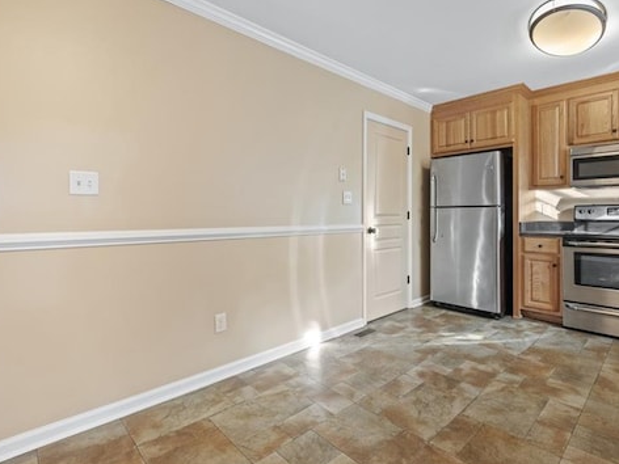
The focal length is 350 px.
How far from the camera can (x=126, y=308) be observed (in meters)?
1.96

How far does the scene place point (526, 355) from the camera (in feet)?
8.64

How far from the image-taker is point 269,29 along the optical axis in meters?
2.42

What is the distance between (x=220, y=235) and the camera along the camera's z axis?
2289 mm

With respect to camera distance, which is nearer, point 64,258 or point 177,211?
point 64,258

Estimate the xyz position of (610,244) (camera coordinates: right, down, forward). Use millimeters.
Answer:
(2578, 99, 2933)

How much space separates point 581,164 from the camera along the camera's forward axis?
3.18 m

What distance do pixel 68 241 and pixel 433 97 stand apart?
3588 mm

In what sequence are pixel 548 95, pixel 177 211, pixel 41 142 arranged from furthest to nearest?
1. pixel 548 95
2. pixel 177 211
3. pixel 41 142

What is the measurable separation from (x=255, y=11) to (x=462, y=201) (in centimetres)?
268

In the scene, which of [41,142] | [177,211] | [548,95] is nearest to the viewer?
[41,142]

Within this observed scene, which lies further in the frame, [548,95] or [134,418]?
[548,95]

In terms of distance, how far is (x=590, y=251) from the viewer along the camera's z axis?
3054 millimetres

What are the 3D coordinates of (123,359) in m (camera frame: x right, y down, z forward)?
(-1.00, 0.68, 1.96)

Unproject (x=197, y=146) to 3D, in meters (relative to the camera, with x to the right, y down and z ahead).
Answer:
(-0.70, -0.54, 2.17)

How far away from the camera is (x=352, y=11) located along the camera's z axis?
219 cm

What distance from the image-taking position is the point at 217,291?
90.8 inches

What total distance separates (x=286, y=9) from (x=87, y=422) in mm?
2601

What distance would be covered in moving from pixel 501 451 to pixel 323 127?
2404mm

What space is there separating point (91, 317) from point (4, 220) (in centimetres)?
60

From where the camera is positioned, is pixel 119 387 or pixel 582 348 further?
pixel 582 348

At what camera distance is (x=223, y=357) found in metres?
2.36

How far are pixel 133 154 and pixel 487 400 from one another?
8.00ft
